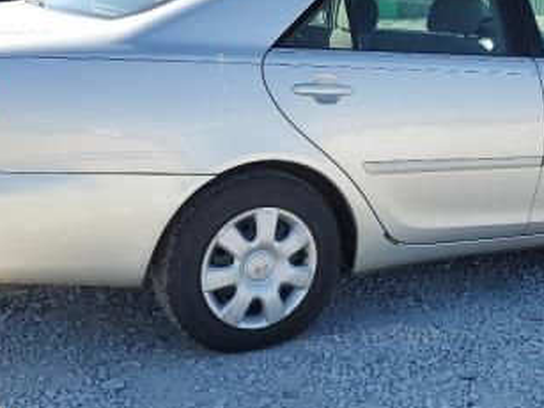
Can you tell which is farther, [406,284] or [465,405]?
[406,284]

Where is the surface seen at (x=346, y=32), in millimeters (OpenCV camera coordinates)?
(282, -650, 3390)

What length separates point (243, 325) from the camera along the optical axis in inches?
133

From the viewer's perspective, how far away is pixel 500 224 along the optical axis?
3745 millimetres

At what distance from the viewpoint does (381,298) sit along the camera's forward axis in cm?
402

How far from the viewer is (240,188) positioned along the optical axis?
321cm

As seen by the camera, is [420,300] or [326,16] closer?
[326,16]

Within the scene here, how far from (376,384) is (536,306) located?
1.07m

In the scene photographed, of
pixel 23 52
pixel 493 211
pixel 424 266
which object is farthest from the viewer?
pixel 424 266

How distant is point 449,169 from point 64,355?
5.28 feet

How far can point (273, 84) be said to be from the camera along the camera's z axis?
10.4 ft

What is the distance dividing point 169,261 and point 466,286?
159cm

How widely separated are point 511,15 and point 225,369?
1871 mm

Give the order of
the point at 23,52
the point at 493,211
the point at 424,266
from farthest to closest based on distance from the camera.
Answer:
the point at 424,266, the point at 493,211, the point at 23,52

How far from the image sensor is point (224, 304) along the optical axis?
3.33m

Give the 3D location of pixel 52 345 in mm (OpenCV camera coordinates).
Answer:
(-821, 527, 3521)

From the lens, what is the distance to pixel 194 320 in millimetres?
3285

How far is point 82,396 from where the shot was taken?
314 centimetres

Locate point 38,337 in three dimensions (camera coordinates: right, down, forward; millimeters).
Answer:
(-887, 507, 3575)

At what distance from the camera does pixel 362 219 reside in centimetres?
345

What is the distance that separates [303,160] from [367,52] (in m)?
0.51

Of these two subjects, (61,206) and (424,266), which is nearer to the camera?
(61,206)

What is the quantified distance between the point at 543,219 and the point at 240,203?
4.67ft
